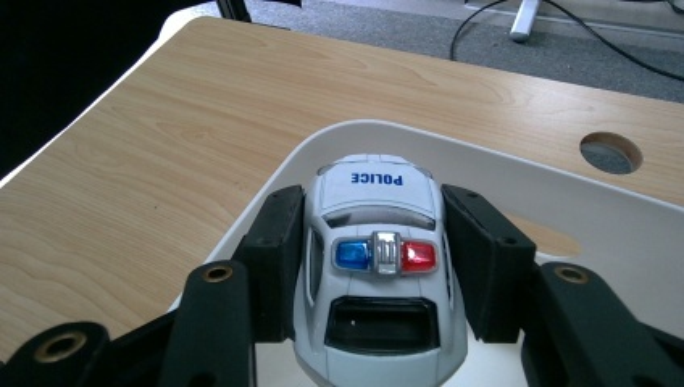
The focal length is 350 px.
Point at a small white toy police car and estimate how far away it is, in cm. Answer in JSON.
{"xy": [381, 315], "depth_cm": 7.5}
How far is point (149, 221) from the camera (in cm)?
32.3
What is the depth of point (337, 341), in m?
0.073
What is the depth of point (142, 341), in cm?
6.2
